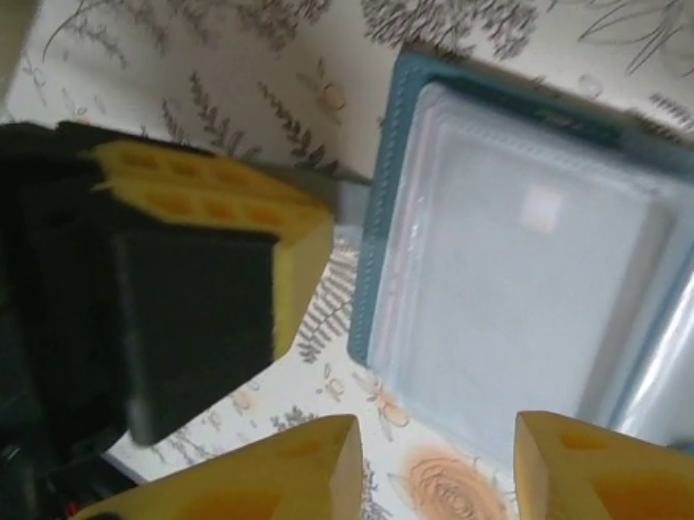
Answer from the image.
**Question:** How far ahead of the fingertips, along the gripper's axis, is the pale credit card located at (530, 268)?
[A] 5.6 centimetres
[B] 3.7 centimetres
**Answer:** A

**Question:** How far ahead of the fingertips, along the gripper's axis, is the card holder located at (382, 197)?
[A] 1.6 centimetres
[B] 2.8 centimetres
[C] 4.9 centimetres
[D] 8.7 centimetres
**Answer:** D

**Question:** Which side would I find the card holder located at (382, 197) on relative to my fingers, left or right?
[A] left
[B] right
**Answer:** A

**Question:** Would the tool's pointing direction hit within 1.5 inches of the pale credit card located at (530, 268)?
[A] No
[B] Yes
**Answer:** B

